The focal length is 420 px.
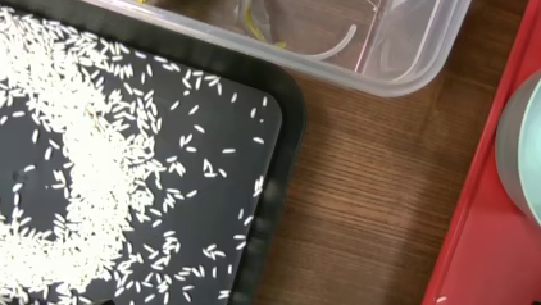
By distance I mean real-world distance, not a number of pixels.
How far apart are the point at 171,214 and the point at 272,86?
0.089 meters

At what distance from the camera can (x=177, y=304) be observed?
0.239 m

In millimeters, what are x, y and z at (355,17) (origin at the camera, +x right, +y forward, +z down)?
(47, 229, -74)

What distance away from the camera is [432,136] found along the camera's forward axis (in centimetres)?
23.5

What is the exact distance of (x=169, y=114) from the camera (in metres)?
0.232

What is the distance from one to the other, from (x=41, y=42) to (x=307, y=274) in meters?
0.187

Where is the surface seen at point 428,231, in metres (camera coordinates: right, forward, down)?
(0.095, 0.238, 0.047)

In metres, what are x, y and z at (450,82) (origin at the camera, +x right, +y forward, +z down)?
(0.105, 0.234, -0.041)

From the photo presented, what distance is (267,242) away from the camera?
231mm

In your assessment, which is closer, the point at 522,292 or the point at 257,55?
the point at 257,55

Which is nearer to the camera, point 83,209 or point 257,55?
point 257,55

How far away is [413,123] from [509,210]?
0.081 meters

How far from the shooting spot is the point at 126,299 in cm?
23.9

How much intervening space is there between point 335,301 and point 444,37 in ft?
0.552

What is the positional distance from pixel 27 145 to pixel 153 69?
2.98 inches

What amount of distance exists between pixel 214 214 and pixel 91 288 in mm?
78

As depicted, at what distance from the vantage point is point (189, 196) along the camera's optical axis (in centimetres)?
23.5

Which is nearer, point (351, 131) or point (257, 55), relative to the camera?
point (257, 55)

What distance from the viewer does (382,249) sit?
0.239 meters

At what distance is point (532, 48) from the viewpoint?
22.9cm

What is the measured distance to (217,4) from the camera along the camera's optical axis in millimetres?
229
